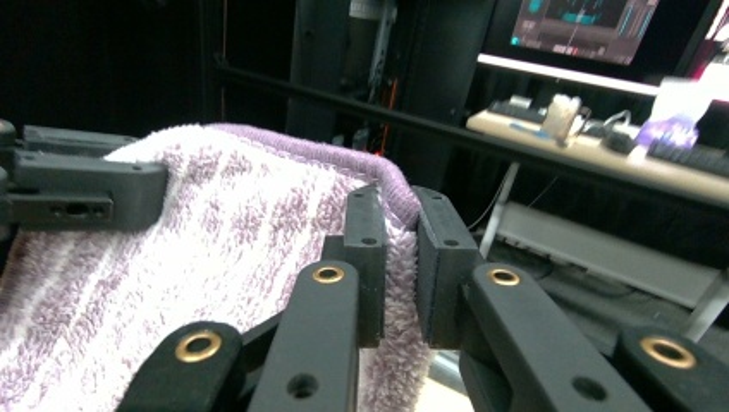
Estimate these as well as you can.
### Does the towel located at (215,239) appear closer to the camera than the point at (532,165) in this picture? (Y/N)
Y

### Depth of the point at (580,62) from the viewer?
I'd say 122.3 centimetres.

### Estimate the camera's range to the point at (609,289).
Depth: 173.5 centimetres.

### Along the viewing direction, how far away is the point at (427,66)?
It's 168.7 centimetres away.

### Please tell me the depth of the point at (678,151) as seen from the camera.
The depth is 101.4 centimetres.

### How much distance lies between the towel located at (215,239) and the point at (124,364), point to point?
Estimated: 5.4 centimetres.

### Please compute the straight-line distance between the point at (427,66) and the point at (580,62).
About 65.0 centimetres apart.

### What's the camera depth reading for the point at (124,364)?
Somewhere near 13.0 centimetres.

